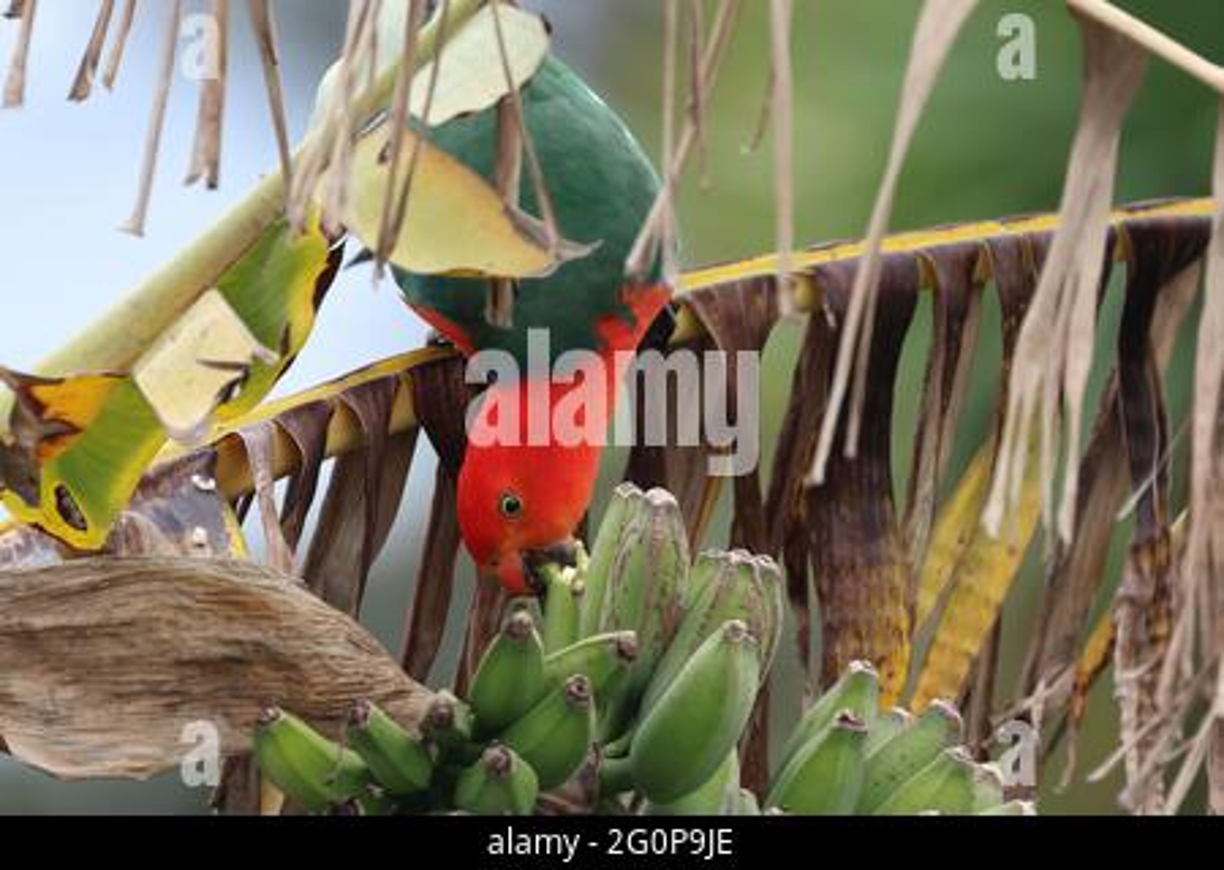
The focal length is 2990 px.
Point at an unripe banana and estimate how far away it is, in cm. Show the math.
Pixel: (648, 583)
Endpoints: (632, 697), (662, 490)
Size in the image = sqrt((662 - 632)**2 + (697 - 490)**2) = 209 px
Physical size ~ 6.4 cm
Depth = focal length * physical size / size in the image = 2990 * 6.4 / 209 = 91.6 cm
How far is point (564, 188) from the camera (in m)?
1.212
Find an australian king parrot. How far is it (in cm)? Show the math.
Pixel: (553, 314)
Endpoints: (515, 591), (580, 80)
Size in the image = sqrt((580 - 515)**2 + (591 - 80)**2) = 515 px
Physical size ~ 21.0 cm
Depth = focal length * physical size / size in the image = 2990 * 21.0 / 515 = 121.9 cm
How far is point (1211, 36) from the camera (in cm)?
161.8
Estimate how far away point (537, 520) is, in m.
1.181
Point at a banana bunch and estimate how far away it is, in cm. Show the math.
Pixel: (635, 708)
Endpoints: (259, 724), (950, 708)
Size in the image = sqrt((950 - 259)**2 + (724 - 708)**2) = 691 px
Physical size ~ 20.2 cm
Depth = focal length * physical size / size in the image = 2990 * 20.2 / 691 = 87.4 cm
